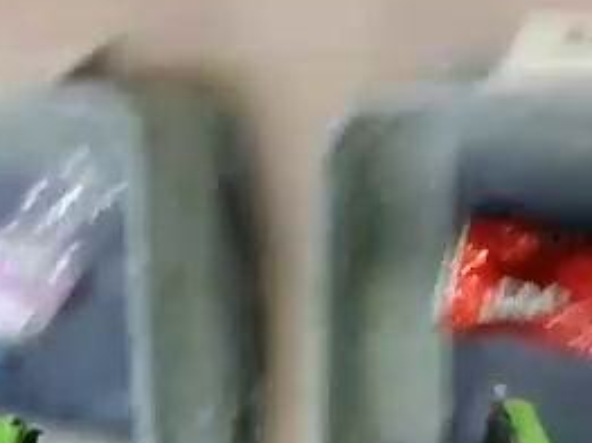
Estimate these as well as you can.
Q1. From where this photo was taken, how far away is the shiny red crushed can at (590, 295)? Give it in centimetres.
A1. 32.2 centimetres

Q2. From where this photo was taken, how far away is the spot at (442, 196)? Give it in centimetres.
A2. 37.0 centimetres

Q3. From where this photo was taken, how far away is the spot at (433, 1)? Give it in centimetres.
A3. 36.5 centimetres

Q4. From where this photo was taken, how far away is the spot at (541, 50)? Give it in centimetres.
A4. 30.3 centimetres

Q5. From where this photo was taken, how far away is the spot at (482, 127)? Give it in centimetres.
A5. 35.4 centimetres

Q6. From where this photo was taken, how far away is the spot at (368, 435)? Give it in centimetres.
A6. 40.0 centimetres

